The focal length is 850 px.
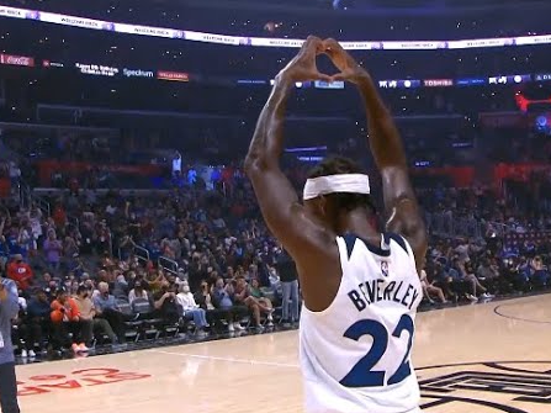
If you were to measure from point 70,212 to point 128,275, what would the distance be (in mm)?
5630

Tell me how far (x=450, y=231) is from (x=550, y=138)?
8.96m

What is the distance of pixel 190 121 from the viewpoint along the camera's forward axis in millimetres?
28949

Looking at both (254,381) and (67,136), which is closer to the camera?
(254,381)

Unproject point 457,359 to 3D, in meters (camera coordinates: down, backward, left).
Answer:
(1.79, -9.98, -2.14)

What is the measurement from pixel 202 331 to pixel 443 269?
6827 mm

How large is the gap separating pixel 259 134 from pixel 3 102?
933 inches

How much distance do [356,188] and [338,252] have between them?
19 centimetres

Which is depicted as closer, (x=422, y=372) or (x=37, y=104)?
(x=422, y=372)

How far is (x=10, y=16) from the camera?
22.6 m

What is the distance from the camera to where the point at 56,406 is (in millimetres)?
7818

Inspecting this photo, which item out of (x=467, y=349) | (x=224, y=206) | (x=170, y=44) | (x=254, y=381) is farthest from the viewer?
(x=170, y=44)

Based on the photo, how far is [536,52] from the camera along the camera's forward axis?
32797 mm

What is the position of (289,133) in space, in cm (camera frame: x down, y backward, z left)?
(-267, -3126, -50)

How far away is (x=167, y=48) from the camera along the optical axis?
91.8 feet

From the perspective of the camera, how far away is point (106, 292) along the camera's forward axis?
12.8 meters

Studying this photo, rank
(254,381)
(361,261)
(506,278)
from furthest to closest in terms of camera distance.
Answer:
1. (506,278)
2. (254,381)
3. (361,261)

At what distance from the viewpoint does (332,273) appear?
2107mm

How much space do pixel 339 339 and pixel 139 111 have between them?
26024mm

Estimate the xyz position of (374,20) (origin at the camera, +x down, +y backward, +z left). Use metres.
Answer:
(-6.79, -31.11, -3.59)

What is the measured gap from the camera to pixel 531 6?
31229 mm

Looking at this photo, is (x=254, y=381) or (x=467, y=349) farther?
(x=467, y=349)

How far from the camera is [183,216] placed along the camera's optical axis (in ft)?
68.2
